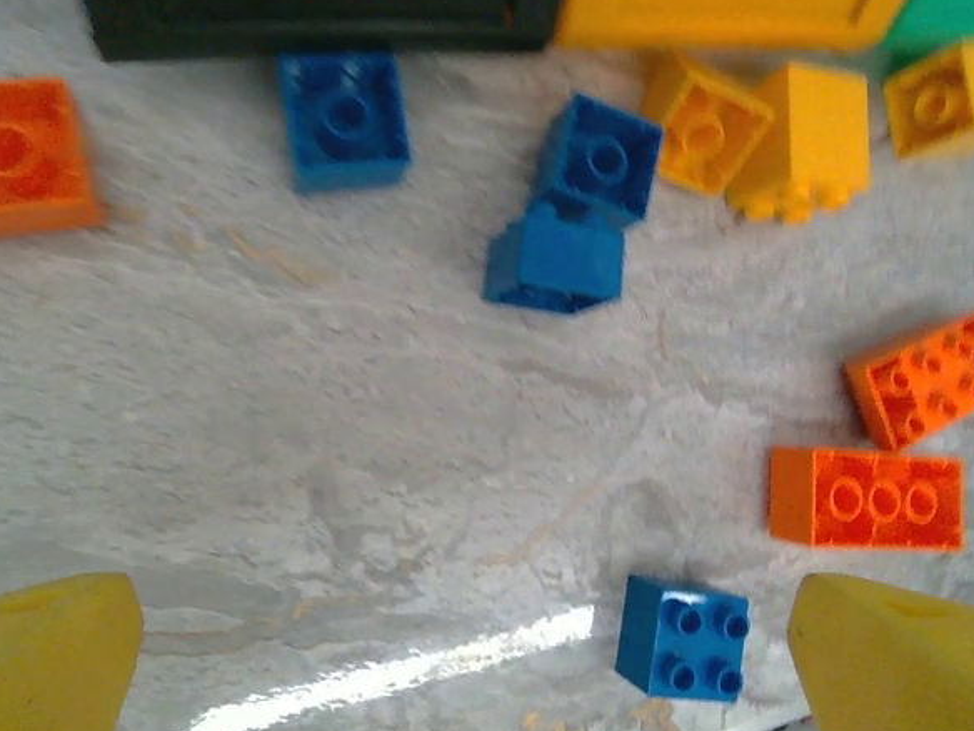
the blue lego @ column 682, row 631 vertical alignment error from the tool axis, hand camera: Down 80 millimetres
the red-orange lego @ column 0, row 159/the small blue brick @ column 349, row 139 closer to jaws: The small blue brick
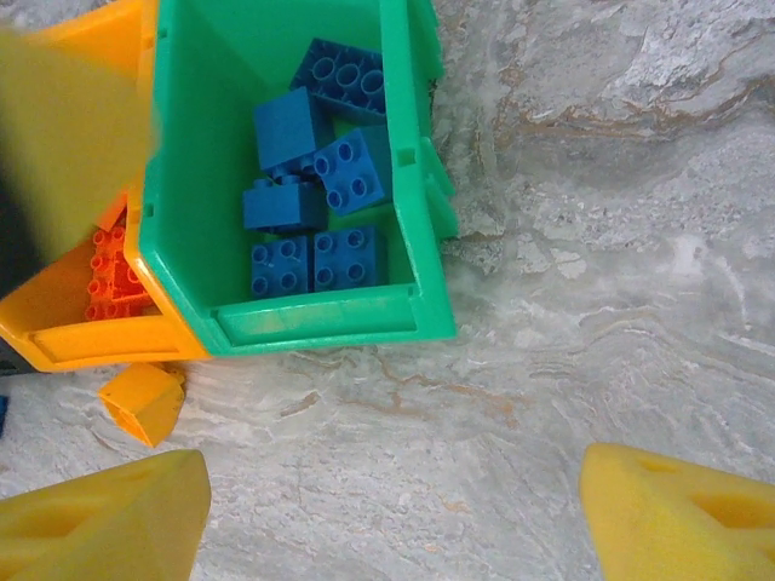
the green bin @ column 230, row 55 vertical alignment error from the tool axis, hand camera: Up 79 millimetres
